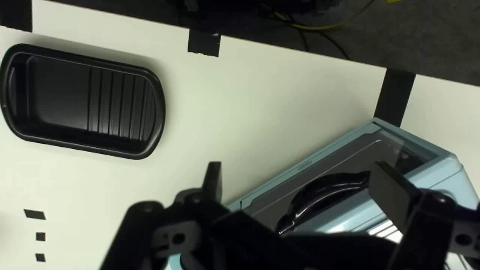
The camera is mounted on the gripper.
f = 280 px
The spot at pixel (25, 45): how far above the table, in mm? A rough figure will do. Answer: Around 24 mm.
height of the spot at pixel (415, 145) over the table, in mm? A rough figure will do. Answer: Around 151 mm.
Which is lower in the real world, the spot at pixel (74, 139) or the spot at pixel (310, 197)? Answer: The spot at pixel (74, 139).
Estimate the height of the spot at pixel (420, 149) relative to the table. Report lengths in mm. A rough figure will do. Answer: Around 163 mm.
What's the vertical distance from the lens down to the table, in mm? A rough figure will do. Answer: Around 462 mm.
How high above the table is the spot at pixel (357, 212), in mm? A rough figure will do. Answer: Around 204 mm.
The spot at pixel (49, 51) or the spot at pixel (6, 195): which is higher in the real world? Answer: The spot at pixel (49, 51).
